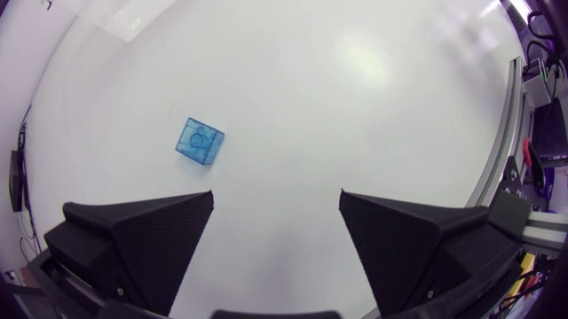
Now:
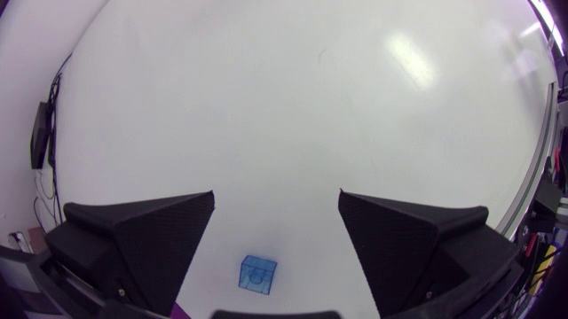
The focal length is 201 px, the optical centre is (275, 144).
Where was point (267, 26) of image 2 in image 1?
[137, 87]
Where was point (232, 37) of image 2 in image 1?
[116, 102]
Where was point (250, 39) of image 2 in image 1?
[126, 102]
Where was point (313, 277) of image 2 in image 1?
[201, 306]
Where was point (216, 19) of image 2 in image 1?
[109, 84]
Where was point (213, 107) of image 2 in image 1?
[108, 166]
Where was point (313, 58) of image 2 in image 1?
[165, 114]
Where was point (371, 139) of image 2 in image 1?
[216, 189]
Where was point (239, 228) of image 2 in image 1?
hidden
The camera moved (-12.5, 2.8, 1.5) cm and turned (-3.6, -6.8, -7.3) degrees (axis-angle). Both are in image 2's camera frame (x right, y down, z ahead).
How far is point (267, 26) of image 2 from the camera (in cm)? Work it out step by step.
In image 1: (137, 87)
Lens distortion: too large to triangulate
Depth ≈ 19.5 cm
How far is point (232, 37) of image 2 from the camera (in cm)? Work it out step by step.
In image 1: (116, 102)
Lens distortion: too large to triangulate
Depth ≈ 20.2 cm
